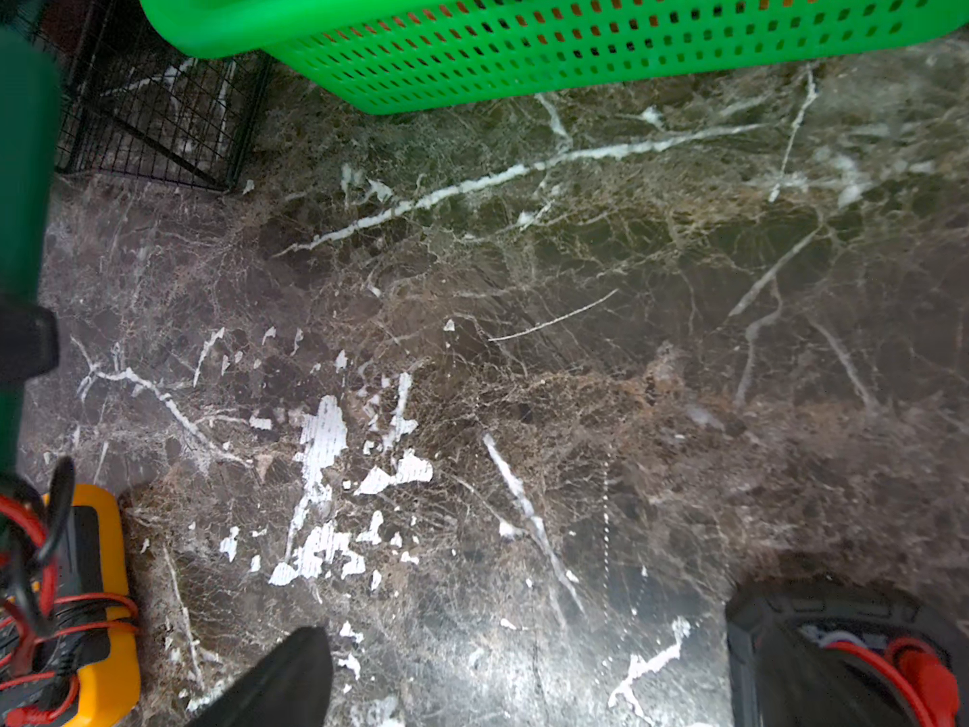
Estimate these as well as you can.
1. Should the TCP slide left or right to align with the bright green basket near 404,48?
Left, judging by the image.
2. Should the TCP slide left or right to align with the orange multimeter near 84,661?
Left, judging by the image.
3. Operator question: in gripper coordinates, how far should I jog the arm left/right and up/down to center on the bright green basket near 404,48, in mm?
Go 60 millimeters left and 125 millimeters up.
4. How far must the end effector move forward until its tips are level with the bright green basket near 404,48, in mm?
The bright green basket near 404,48: 174 millimeters.
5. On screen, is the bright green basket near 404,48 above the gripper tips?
Yes.
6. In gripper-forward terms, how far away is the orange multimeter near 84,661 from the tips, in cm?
Around 10.0 centimeters forward.
